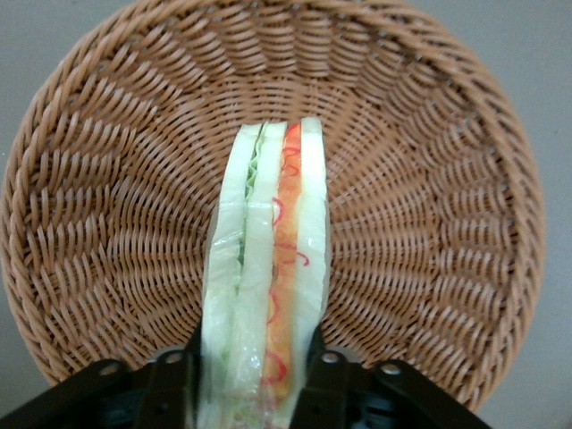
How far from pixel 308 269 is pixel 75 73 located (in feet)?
0.491

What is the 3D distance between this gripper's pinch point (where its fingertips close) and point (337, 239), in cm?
8.5

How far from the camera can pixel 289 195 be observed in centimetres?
14.9

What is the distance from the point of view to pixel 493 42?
0.220 meters

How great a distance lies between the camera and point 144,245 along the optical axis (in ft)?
0.752

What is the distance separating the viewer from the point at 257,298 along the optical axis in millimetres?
137

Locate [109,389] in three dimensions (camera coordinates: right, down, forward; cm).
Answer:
(-5.3, 5.1, 10.3)

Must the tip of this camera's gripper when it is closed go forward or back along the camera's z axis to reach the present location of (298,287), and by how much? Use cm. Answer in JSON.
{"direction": "back", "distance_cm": 2.4}

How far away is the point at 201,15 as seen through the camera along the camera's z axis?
17.2 cm

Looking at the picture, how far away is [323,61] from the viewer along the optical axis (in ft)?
0.652

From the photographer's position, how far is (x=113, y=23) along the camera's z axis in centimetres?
16.8

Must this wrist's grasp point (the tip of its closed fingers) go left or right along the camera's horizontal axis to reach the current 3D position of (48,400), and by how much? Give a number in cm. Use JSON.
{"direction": "left", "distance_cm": 5.4}

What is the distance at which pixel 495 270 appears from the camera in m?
0.193

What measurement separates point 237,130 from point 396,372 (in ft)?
0.539

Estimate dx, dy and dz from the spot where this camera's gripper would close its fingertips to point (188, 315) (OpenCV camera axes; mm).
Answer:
(-56, 14, 73)

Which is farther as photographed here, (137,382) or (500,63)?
(500,63)

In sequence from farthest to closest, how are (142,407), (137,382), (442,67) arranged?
(442,67)
(137,382)
(142,407)

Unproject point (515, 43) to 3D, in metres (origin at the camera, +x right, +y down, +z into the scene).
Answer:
(0.144, -0.112, 0.220)

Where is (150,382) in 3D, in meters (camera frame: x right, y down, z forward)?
(-0.041, 0.049, 0.103)

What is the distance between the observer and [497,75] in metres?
0.223

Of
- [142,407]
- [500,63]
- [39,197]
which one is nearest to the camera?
[142,407]

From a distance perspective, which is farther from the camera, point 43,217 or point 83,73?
point 43,217

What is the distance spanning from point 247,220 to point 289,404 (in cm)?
7.3

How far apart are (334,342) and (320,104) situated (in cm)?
15.8

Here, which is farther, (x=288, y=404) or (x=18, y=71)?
(x=18, y=71)

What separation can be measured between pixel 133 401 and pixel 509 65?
271 mm

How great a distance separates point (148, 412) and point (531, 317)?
0.636 feet
